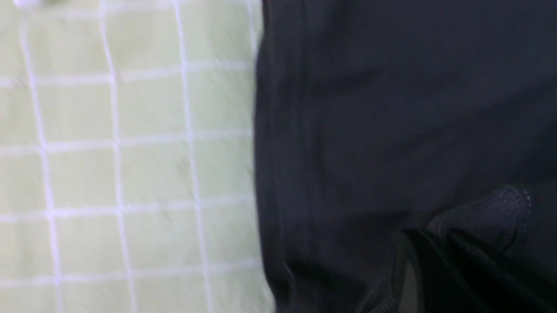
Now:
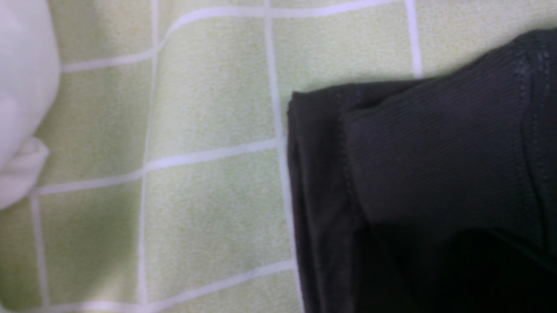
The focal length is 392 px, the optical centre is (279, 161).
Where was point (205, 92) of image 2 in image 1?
out of view
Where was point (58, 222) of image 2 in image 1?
out of view
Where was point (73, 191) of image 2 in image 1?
out of view
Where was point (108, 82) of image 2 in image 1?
out of view
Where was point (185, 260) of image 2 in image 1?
out of view
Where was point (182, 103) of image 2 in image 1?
out of view
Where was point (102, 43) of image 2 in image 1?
out of view
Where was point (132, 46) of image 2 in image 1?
out of view
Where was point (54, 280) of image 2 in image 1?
out of view
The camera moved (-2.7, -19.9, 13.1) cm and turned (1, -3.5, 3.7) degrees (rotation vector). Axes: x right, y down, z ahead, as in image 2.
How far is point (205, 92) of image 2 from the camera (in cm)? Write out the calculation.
Match in image 1: out of view, so can't triangulate
Estimated depth ≈ 10.8 cm
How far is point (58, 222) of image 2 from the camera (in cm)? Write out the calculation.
Match in image 1: out of view, so can't triangulate
Estimated depth ≈ 12.2 cm
